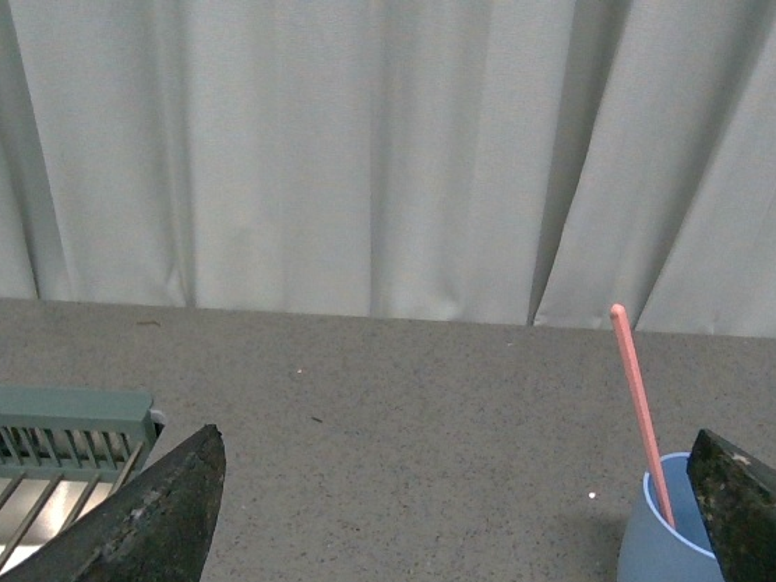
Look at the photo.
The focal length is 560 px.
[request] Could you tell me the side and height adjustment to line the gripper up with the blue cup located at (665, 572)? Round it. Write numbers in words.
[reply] Right six inches / down eight inches.
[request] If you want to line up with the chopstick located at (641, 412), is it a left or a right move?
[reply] Right.
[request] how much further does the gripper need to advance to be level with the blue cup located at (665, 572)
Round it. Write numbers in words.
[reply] Five inches.
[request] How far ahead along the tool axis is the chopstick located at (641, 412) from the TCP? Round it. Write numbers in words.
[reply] Six inches.
